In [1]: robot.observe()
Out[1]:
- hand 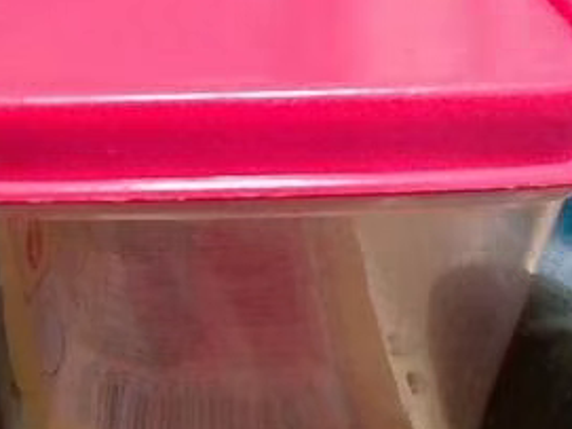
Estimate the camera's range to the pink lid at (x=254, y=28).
71 millimeters
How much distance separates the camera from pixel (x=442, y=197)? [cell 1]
64 millimeters
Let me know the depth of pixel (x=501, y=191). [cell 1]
65 millimeters
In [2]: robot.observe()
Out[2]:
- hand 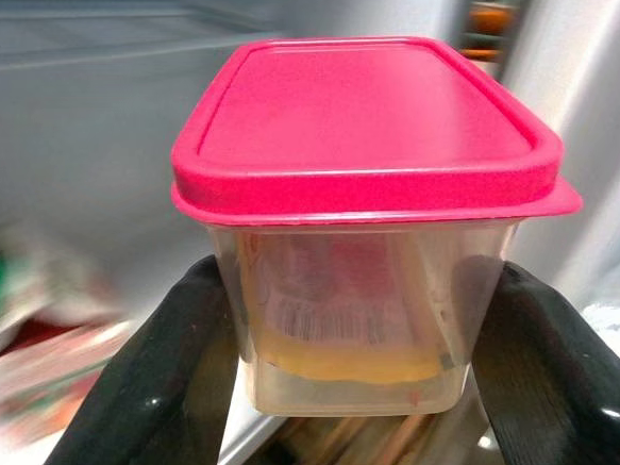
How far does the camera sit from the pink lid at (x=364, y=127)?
78 millimeters
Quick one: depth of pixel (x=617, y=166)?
150 millimeters
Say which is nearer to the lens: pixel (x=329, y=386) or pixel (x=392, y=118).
Pixel (x=392, y=118)
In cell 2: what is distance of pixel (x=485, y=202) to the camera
63 millimeters
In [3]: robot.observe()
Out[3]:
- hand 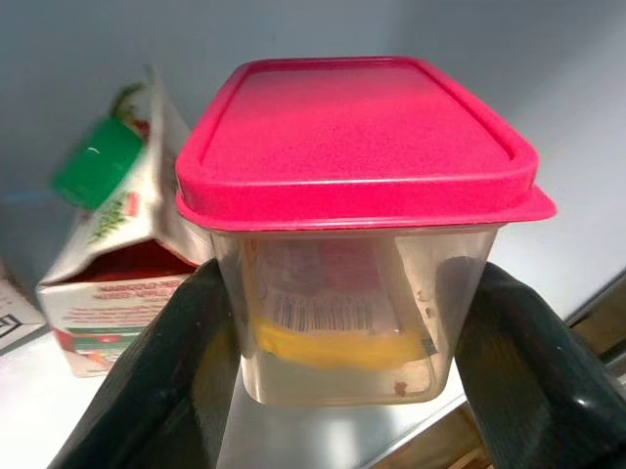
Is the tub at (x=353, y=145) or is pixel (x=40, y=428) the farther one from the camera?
Pixel (x=40, y=428)
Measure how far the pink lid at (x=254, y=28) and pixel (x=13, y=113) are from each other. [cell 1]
22 millimeters
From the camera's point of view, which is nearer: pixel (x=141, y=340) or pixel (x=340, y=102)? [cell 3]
Pixel (x=141, y=340)
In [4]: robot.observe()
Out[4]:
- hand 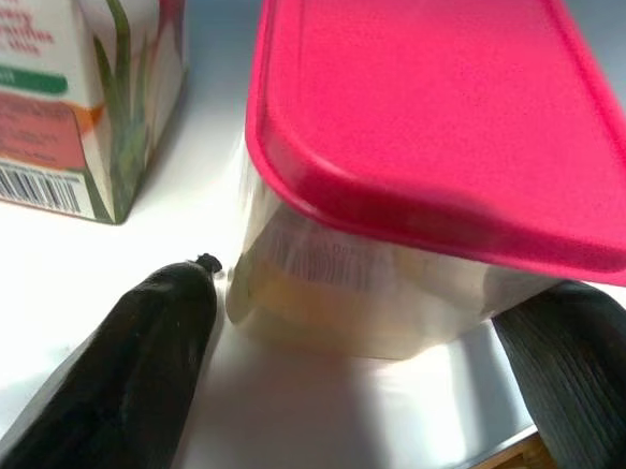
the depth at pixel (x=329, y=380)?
102 millimeters
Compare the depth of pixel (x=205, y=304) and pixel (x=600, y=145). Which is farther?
Pixel (x=205, y=304)
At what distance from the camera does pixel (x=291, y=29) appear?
66 millimeters
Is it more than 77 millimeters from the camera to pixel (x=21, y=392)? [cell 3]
Yes
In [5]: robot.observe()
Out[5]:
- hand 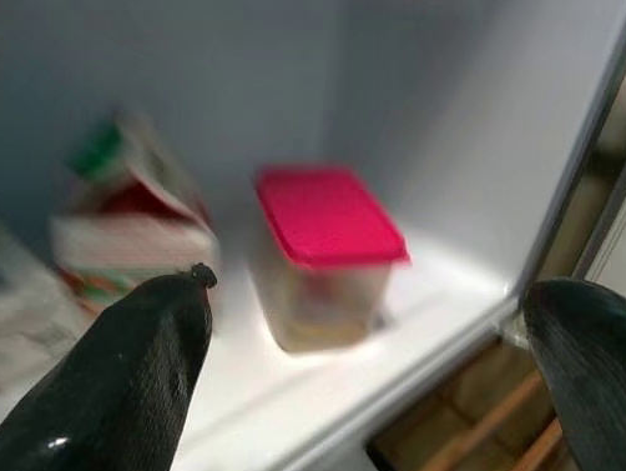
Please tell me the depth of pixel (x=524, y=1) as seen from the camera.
282 millimeters
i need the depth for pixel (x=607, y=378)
72 millimeters
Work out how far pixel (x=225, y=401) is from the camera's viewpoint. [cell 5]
235 millimeters
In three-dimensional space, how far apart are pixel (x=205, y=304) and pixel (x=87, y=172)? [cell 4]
39 millimeters
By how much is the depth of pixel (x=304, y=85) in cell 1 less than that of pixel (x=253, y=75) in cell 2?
49 millimeters
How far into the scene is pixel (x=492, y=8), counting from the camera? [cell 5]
294 millimeters
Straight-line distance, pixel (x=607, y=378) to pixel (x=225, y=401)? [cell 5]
192 millimeters
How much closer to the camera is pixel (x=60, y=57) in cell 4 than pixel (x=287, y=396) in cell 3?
30 millimeters
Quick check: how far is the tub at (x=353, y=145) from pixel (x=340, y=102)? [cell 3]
27 millimeters
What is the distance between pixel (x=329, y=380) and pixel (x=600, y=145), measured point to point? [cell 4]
72 millimeters
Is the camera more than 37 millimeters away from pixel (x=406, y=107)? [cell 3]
Yes
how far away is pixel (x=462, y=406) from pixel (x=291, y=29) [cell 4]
90 millimeters
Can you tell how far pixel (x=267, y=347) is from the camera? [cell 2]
94 millimeters
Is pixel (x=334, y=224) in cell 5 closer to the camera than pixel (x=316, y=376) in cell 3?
No
